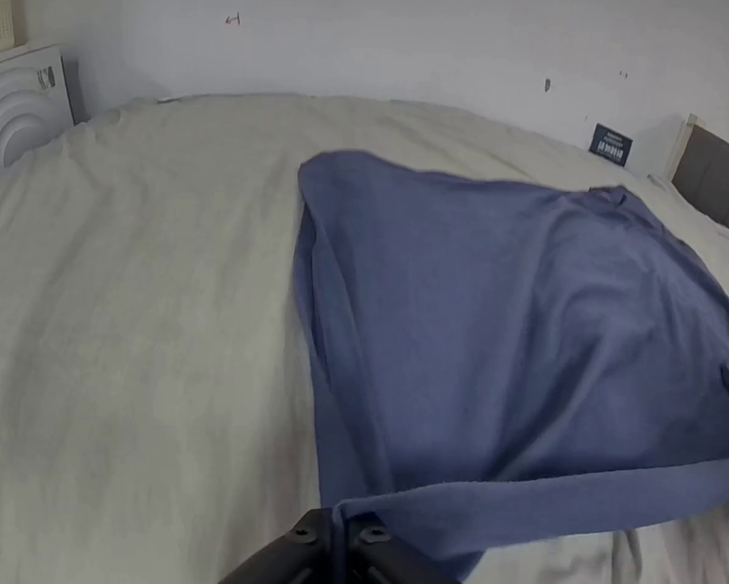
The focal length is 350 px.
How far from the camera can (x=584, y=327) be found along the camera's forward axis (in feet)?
0.78

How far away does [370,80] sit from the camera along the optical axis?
0.98 meters

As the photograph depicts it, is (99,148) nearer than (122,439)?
No

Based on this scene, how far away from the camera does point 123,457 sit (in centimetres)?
13.6

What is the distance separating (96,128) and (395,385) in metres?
0.95

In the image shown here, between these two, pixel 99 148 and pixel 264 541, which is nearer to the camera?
pixel 264 541

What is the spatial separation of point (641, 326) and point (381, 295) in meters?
0.24

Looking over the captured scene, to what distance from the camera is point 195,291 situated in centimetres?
23.0

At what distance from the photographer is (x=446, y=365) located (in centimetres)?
19.8

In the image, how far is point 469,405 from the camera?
180mm

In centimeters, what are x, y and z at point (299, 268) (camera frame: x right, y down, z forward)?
(-4.7, -1.7, 25.2)

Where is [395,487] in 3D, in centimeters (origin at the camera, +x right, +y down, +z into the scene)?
(1.5, 8.7, 14.0)

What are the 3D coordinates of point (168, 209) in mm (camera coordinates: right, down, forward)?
(-195, -92, 317)

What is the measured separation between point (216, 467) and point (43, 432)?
0.12m

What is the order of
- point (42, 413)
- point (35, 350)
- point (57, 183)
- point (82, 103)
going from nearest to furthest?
point (42, 413) → point (35, 350) → point (57, 183) → point (82, 103)

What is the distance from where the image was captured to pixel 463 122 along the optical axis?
78.9cm

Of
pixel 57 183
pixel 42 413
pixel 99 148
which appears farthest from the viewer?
pixel 99 148

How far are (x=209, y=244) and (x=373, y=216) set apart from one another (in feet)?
0.46

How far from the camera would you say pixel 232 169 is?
39.9 centimetres

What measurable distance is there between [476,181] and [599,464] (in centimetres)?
33.4

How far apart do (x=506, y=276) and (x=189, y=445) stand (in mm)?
242

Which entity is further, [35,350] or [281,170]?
[281,170]

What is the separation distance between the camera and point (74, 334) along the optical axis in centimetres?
18.9
